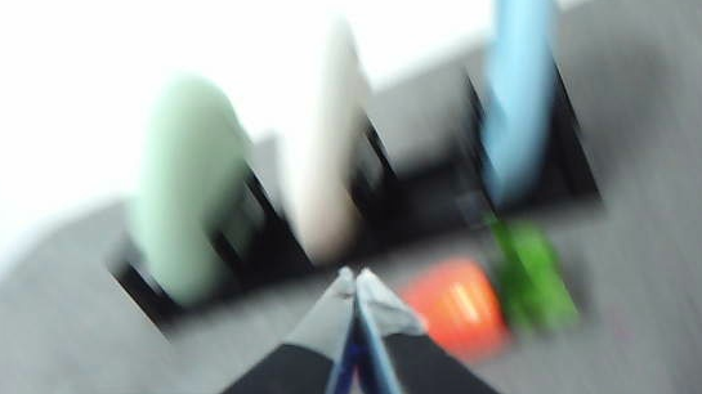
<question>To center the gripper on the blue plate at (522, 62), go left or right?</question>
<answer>Right.</answer>
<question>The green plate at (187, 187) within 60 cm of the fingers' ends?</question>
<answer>Yep.</answer>
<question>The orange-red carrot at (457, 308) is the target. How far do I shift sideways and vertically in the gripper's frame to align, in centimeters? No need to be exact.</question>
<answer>Right by 6 cm; down by 12 cm.</answer>
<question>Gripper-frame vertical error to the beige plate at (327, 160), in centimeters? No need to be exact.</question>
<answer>Down by 6 cm.</answer>
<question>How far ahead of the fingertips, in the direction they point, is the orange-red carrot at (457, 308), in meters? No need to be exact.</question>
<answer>Around 0.17 m.</answer>
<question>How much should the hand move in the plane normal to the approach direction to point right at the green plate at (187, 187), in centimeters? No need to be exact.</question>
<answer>Left by 13 cm; down by 9 cm.</answer>
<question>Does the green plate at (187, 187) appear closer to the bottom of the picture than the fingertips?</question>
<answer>Nope.</answer>
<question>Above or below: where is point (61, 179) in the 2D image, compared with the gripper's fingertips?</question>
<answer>Above.</answer>
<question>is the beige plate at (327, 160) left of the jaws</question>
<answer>Yep.</answer>
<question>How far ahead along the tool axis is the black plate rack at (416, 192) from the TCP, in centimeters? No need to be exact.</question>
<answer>Around 38 cm.</answer>
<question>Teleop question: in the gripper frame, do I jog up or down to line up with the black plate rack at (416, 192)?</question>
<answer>Down.</answer>
